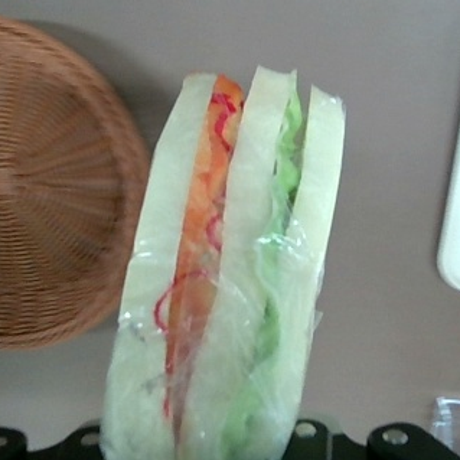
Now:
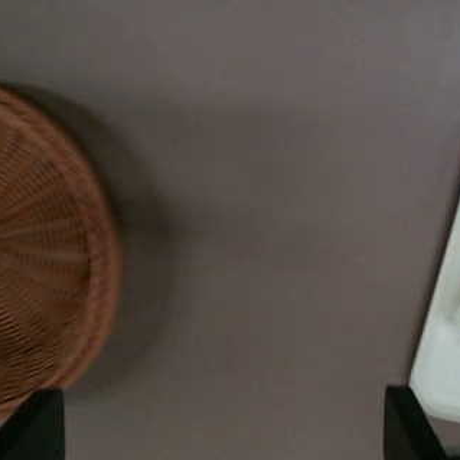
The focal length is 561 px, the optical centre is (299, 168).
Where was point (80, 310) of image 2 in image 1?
[120, 231]
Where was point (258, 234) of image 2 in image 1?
hidden
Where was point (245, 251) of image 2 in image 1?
hidden
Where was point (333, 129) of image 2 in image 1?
[341, 26]
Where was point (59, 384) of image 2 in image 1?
[112, 299]
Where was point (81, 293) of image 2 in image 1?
[119, 215]
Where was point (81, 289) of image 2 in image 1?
[118, 211]
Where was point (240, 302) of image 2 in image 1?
hidden
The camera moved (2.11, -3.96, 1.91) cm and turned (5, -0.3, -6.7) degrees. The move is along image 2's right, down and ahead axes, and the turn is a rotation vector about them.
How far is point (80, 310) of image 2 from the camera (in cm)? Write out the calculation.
Match in image 1: (120, 231)
Lens distortion: small
Without the rotation = (120, 231) rotated by (-5, 0.3, 6.7) degrees = (112, 259)
Parallax in y = 259 − 310 = -51 px
Pixels from centre = 259 − 168 = 91 px
Depth = (focal length × move down − pixels from centre × move ahead) ÷ parallax = (561 × (-3.96) − 91 × 1.91) ÷ (-51) = (-2221.56 − 173.81) ÷ (-51) = -2395.37 ÷ (-51) = 47.0 cm
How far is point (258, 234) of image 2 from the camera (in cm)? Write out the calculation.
Match in image 1: hidden, so can't triangulate
Estimated depth ≈ 47.1 cm
